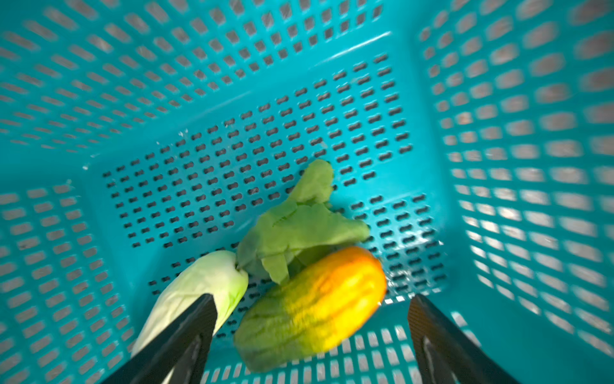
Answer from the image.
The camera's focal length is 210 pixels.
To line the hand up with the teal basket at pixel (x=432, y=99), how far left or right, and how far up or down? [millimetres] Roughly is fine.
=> 85 millimeters right / 71 millimeters up
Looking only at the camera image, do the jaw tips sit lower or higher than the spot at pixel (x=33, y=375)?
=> Higher
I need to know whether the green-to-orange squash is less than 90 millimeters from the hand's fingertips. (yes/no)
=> Yes
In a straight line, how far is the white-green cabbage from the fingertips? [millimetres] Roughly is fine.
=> 91 millimeters
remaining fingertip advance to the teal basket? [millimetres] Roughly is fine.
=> 94 millimeters
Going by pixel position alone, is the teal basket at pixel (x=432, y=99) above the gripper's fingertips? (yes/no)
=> Yes
